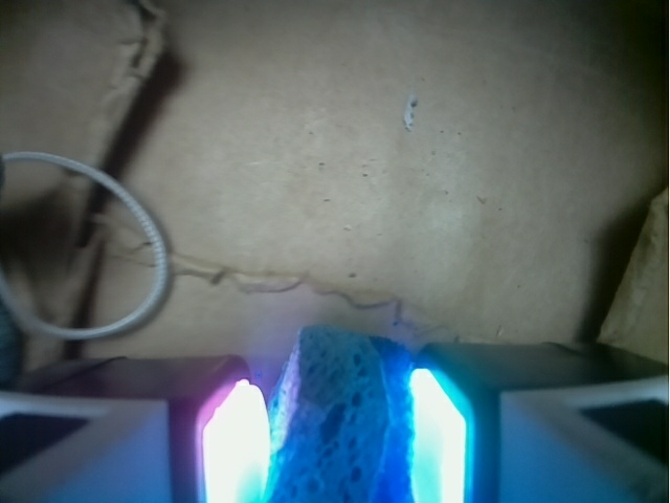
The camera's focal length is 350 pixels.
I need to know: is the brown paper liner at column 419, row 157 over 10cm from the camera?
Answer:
No.
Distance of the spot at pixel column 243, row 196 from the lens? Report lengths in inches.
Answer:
It's 2.6in away.
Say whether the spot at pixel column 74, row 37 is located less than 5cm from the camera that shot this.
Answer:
No.
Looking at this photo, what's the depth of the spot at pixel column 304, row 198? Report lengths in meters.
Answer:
About 0.067m.
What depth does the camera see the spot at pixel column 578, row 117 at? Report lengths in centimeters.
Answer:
It's 6.7cm away.
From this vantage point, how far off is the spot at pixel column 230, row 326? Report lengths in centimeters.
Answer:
It's about 6.7cm away.
